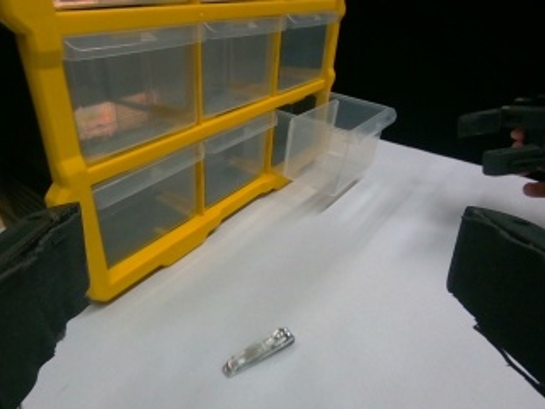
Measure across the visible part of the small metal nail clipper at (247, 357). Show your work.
Actual size ~ 5.7 cm
Opposite edges: (224, 371), (290, 333)
Size in the image = sqrt((290 - 224)**2 + (371 - 333)**2) = 76 px
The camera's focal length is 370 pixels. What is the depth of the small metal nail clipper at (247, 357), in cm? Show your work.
Depth = focal length * actual size / size in the image = 370 * 5.7 / 76 = 27.8 cm
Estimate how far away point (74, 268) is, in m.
0.087
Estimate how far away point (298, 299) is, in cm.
31.9
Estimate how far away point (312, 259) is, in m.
0.363
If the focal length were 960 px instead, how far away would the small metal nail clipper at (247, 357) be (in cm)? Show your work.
Depth = focal length * actual size / size in the image = 960 * 5.7 / 76 = 72.0 cm
